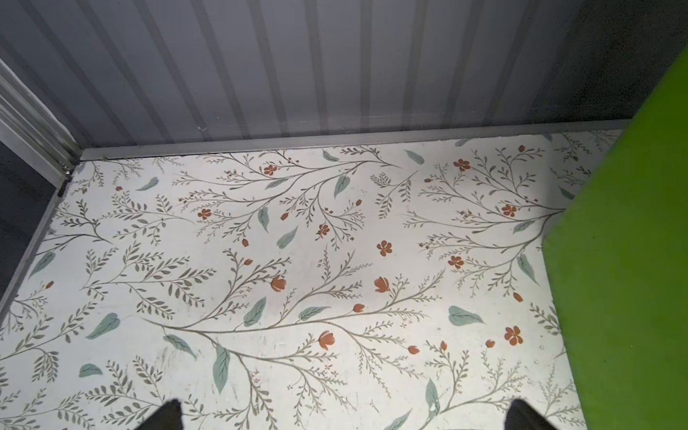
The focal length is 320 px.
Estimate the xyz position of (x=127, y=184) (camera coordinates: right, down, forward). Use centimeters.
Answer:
(-27.3, -3.5, 41.1)

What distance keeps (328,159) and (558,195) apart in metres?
0.271

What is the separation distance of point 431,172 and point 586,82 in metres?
0.224

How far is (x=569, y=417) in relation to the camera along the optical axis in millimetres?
257

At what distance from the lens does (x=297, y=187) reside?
395mm

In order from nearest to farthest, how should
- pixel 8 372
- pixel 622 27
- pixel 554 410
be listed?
1. pixel 554 410
2. pixel 8 372
3. pixel 622 27

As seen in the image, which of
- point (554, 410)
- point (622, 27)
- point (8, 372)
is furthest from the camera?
point (622, 27)

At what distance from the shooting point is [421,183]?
15.37 inches

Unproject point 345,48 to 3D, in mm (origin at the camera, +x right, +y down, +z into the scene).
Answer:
(2, -174, 377)

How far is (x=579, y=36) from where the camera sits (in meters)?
0.371

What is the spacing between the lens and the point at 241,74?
15.69 inches

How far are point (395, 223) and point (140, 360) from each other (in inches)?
11.12

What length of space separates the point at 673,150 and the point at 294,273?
11.64 inches

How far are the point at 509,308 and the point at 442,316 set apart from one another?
2.55 inches

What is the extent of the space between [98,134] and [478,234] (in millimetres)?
523

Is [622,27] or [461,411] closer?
[461,411]

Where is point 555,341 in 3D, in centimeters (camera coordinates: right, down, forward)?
(19.1, 10.7, 28.9)

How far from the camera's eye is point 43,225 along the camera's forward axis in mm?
445

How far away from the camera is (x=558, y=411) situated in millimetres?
260

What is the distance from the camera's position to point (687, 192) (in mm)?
179

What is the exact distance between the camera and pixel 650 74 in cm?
40.9

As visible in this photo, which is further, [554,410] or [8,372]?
[8,372]

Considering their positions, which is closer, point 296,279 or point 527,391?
point 527,391
